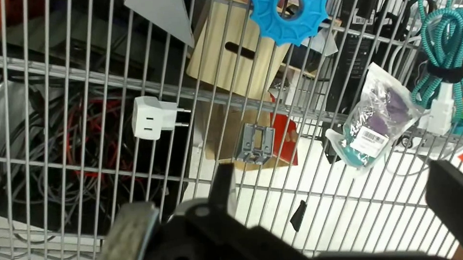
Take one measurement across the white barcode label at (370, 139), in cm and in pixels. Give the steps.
Physical span ≈ 3.3 cm
Edges: (363, 153), (375, 131)
Span in the image = √((375 − 363)² + (153 − 131)²) = 25 px
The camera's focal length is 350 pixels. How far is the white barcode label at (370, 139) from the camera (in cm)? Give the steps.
Depth = focal length × physical span ÷ span in the image = 350 × 3.3 ÷ 25 = 46.2 cm
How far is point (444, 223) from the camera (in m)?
0.147
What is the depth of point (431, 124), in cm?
46.3
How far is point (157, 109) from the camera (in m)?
0.402
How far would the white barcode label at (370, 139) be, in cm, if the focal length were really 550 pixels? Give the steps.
Depth = focal length × physical span ÷ span in the image = 550 × 3.3 ÷ 25 = 72.6 cm
